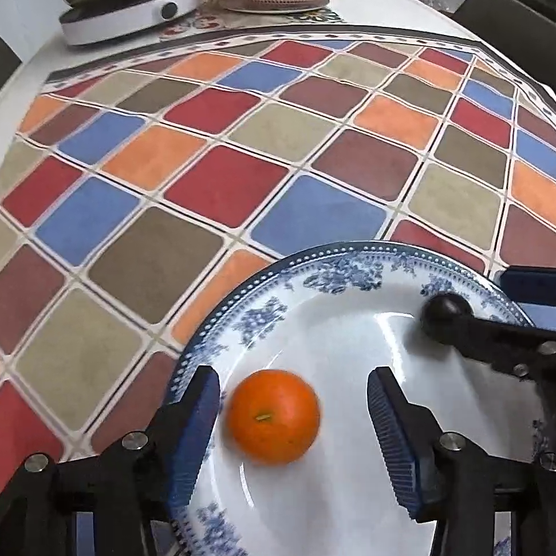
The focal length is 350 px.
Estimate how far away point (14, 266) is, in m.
0.20
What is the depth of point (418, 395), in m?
0.17
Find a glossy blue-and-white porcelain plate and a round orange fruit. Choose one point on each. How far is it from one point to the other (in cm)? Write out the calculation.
Glossy blue-and-white porcelain plate: pixel (355, 515), depth ≈ 13.7 cm
Round orange fruit: pixel (273, 425), depth ≈ 13.1 cm
Offset in the image plane ≈ 6.4 cm
Depth offset = 13.7 - 13.1 = 0.6 cm
Total distance = √(offset in the image plane² + depth offset²) = √(6.4² + 0.6²) = 6.4 cm
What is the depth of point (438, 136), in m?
0.28
